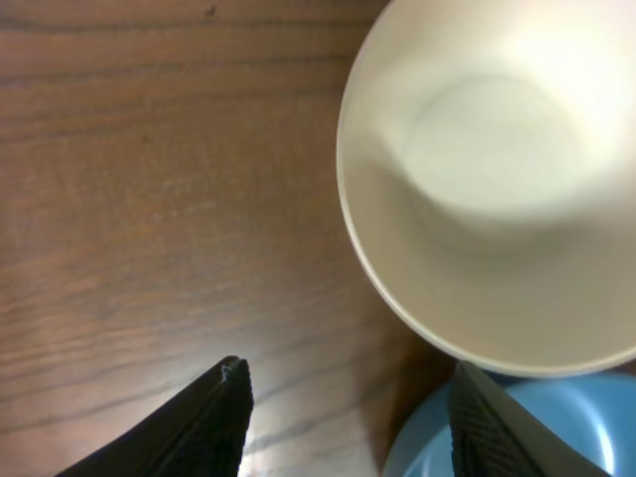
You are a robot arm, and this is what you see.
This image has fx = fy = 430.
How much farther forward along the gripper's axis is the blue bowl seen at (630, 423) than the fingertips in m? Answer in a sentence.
The blue bowl lies ahead of the gripper tips, along the gripper axis, by 0.09 m.
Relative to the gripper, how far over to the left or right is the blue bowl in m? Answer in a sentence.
In the left-right direction, the blue bowl is displaced from the claw by 0.15 m to the right.
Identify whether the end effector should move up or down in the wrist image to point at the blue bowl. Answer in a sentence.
In the camera picture, the jaws need to travel toward the blue bowl by going down.
